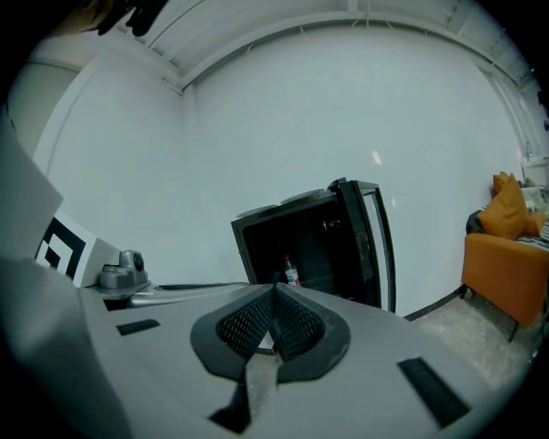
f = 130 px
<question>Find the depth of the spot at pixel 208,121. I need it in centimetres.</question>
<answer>Seen from the camera, the spot at pixel 208,121 lies at a depth of 85.1 centimetres.</answer>
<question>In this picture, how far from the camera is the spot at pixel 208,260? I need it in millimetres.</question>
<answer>The spot at pixel 208,260 has a depth from the camera of 869 millimetres.</answer>
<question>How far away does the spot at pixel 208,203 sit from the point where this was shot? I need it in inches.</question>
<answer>Seen from the camera, the spot at pixel 208,203 lies at a depth of 34.0 inches.</answer>
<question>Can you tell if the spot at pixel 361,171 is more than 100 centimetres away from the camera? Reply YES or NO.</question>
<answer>NO</answer>
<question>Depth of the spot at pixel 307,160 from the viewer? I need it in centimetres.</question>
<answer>The camera is separated from the spot at pixel 307,160 by 67.9 centimetres.</answer>
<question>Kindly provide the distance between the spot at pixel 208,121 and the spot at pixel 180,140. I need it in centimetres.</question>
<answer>The direct distance between the spot at pixel 208,121 and the spot at pixel 180,140 works out to 29.8 centimetres.</answer>
